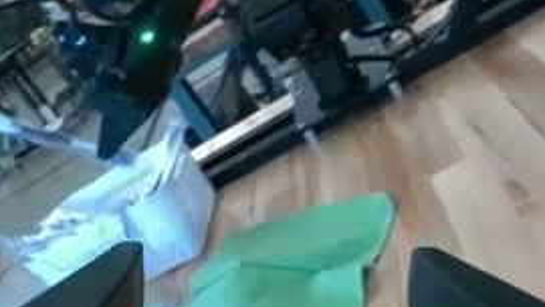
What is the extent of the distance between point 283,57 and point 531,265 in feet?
1.273

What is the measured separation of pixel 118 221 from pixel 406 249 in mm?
286

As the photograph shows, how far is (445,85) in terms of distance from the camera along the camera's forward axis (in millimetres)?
681

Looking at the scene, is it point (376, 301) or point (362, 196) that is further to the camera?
point (362, 196)

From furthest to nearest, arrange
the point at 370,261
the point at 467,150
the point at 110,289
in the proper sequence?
the point at 467,150
the point at 370,261
the point at 110,289

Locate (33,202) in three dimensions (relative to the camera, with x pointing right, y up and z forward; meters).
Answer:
(-1.652, -0.342, 4.390)

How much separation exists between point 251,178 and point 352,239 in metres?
0.246

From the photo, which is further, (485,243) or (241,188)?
(241,188)

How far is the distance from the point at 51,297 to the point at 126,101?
48.5 cm

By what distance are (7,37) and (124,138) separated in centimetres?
508.6

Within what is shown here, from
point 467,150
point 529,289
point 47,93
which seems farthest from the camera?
point 47,93

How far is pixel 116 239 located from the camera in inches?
25.16

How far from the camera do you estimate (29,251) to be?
0.680 m

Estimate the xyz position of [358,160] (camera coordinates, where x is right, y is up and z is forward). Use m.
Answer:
(0.083, -0.007, 0.652)

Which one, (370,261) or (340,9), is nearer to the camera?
(370,261)

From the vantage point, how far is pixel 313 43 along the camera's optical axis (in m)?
0.710

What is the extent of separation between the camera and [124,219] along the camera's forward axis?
2.055ft

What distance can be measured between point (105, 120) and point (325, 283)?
0.774 ft

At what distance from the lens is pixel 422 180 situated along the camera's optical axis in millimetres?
555

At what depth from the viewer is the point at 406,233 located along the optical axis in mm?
508

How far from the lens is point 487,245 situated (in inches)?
17.56

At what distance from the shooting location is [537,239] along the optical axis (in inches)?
16.72

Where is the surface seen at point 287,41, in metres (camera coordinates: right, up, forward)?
(0.015, 0.119, 0.707)
